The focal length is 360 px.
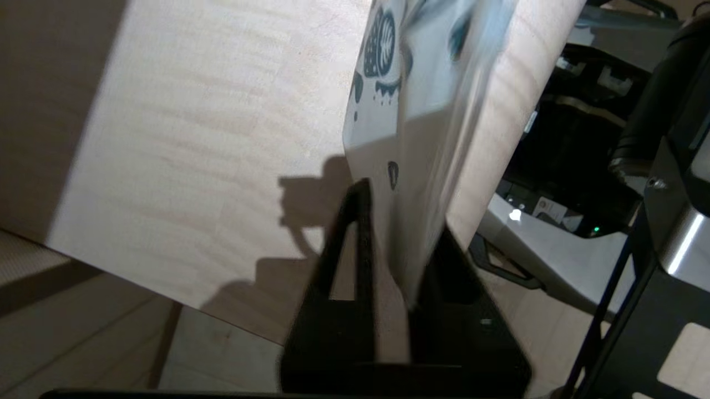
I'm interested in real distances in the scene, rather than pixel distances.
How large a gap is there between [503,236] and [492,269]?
0.075m

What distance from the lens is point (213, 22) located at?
0.560 ft

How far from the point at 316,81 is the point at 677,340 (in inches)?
13.45

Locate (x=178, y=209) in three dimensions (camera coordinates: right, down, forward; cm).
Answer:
(-8.9, 0.3, 18.1)

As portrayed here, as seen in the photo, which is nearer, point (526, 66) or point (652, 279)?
point (526, 66)

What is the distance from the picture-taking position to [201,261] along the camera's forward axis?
0.184 metres

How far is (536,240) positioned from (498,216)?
0.085 meters

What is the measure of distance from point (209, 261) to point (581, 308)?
788 millimetres

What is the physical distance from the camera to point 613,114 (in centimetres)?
69.9

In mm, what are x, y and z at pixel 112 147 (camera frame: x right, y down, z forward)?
(-121, -28, 178)

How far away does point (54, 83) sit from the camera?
17.5 cm

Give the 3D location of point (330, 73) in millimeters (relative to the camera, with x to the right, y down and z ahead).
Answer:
(-12, -62, 173)

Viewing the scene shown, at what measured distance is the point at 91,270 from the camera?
0.196 meters

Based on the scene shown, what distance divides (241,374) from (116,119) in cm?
103.6

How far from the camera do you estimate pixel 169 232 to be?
0.182m

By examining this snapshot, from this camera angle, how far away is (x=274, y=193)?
0.180 metres

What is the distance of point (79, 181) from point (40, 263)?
1.71 inches

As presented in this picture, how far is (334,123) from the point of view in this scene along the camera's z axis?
17.6cm

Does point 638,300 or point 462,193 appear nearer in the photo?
point 462,193

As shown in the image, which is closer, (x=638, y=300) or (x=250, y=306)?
(x=250, y=306)

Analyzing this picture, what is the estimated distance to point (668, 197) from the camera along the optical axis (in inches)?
11.52
